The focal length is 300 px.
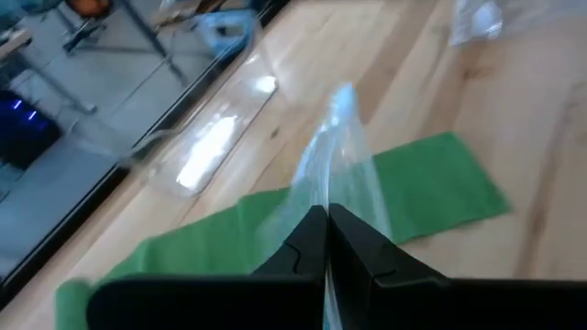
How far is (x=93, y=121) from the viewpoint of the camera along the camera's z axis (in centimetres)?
272.5

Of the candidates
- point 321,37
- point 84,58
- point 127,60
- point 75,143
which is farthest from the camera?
point 84,58

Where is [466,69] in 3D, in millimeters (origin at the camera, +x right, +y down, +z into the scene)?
(203, -116, 350)

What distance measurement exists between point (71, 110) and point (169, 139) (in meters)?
3.38

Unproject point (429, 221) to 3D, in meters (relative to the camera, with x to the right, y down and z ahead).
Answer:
(0.117, 0.047, 0.257)

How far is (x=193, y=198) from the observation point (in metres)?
0.38

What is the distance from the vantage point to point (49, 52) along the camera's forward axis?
3.92 metres

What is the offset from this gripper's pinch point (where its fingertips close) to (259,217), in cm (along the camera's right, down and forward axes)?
(-4.8, 3.4, 20.5)

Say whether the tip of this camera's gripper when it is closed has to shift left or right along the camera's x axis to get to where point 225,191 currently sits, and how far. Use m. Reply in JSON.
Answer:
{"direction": "left", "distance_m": 0.096}

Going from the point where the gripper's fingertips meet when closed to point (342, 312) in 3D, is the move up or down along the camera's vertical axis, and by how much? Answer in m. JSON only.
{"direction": "down", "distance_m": 0.021}

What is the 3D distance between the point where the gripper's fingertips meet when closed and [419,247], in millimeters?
174

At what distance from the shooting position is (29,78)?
113.31 inches

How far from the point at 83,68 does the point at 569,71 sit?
14.985 ft

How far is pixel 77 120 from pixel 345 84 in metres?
3.31

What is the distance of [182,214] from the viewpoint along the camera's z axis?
1.196ft

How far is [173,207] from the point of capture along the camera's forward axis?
1.241ft

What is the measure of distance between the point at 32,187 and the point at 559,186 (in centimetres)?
314.4

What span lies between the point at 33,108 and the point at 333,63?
10.544 feet

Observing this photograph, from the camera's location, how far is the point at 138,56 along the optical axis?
3.27 metres

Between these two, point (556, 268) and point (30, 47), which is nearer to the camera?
point (556, 268)

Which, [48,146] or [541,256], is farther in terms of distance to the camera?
[48,146]

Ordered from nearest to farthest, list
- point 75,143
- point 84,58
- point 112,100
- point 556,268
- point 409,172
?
1. point 556,268
2. point 409,172
3. point 75,143
4. point 112,100
5. point 84,58

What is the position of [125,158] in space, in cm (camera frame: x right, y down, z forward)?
(-25.5, -1.4, 44.3)

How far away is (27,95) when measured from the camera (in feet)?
8.73

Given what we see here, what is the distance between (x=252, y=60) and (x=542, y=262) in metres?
0.49

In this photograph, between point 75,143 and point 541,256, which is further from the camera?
point 75,143

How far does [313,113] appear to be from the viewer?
39.6 centimetres
